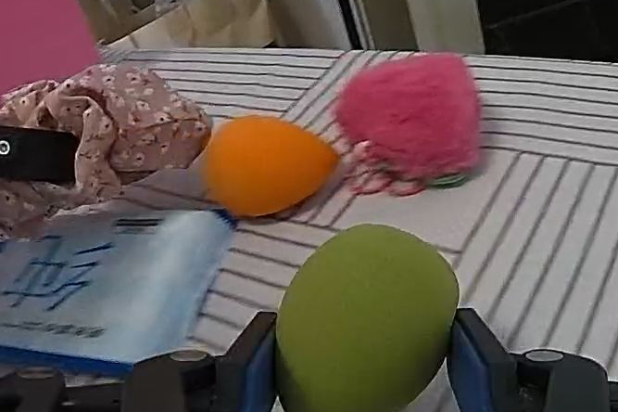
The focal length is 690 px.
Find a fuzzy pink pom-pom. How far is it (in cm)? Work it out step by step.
Pixel: (414, 109)
Endpoints: (345, 134), (480, 106)
Size in pixels = sqrt((480 - 345)^2 + (134 - 106)^2) = 138 px
Real size: about 5.5 cm
Distance from the camera = focal length * real size / size in pixels = 690 * 5.5 / 138 = 27.5 cm
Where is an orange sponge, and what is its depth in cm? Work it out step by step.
Pixel: (265, 163)
Endpoints: (211, 138), (310, 195)
Size in pixels = sqrt((310 - 211)^2 + (195 - 138)^2) = 114 px
Real size: about 4.5 cm
Distance from the camera = focal length * real size / size in pixels = 690 * 4.5 / 114 = 27.2 cm
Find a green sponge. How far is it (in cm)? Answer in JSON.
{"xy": [368, 310], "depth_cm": 13.1}
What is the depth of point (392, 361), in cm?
13.1
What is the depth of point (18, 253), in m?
0.271
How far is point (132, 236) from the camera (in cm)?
26.7
